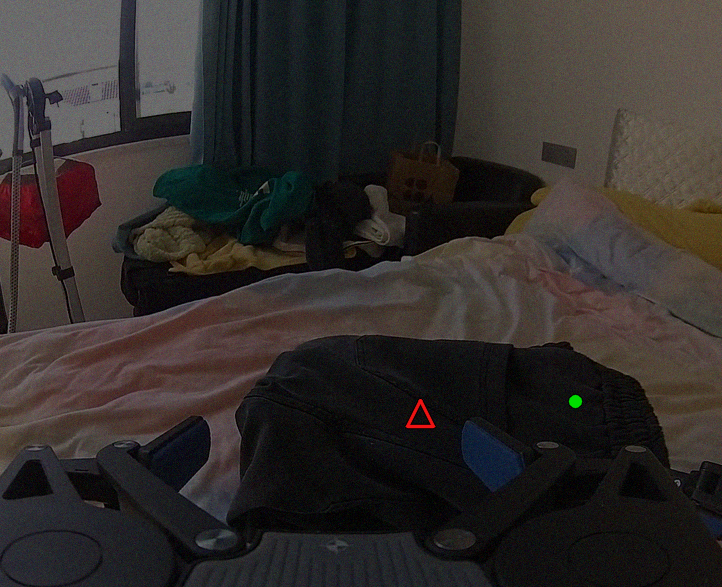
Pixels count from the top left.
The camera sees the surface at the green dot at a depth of 302 mm.
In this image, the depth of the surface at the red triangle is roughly 329 mm.
